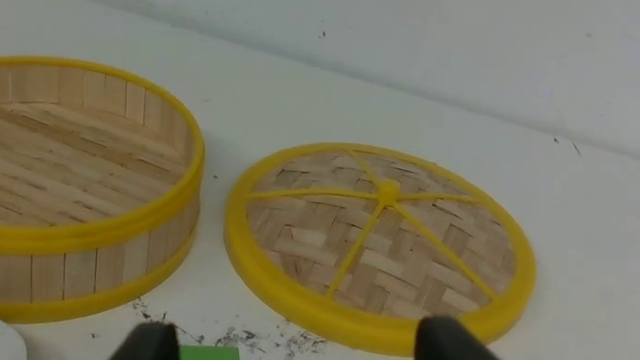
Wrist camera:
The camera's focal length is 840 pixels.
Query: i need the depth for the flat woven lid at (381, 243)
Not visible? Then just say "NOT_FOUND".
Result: 563 mm.
